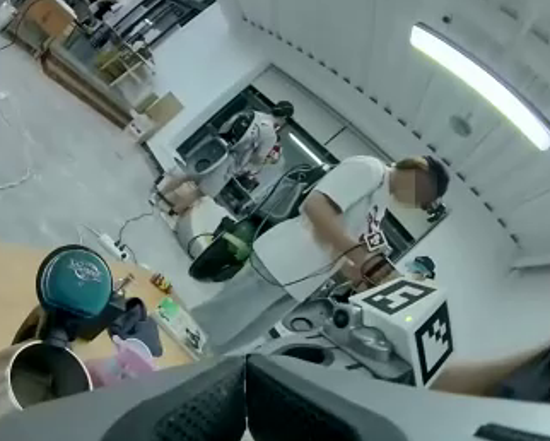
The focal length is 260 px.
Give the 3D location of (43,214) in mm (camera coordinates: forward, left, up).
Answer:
(1053, 1212, 48)

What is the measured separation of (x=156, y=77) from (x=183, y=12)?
1441mm

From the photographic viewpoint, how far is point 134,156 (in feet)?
9.76

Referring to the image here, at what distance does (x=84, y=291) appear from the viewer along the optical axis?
22.8 centimetres

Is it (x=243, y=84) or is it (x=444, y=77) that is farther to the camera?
(x=243, y=84)

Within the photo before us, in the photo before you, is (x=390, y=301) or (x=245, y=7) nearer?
(x=390, y=301)

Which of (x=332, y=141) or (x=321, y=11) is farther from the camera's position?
(x=332, y=141)

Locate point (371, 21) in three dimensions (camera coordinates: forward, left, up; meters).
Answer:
(2.094, -0.953, 1.893)

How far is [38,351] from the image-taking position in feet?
0.60

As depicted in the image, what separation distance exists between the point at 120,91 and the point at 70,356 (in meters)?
4.60

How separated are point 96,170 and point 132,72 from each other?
264.4 centimetres

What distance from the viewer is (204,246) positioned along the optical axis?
2.34m

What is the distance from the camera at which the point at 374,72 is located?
8.770 feet

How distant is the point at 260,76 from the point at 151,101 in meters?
1.78

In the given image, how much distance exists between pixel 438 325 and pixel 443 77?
103.42 inches

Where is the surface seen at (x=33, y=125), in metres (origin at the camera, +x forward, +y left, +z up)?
(1.399, 1.780, 0.750)

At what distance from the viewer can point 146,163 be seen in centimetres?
315.8

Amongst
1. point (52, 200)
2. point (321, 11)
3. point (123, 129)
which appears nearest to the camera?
point (52, 200)

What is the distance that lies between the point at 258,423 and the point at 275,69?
4373mm

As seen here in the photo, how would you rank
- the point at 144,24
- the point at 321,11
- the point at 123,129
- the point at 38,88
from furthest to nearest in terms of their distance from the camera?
the point at 144,24, the point at 123,129, the point at 321,11, the point at 38,88

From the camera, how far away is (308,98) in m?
3.56

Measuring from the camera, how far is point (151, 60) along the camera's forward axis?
12.017 feet

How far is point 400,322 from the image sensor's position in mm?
177
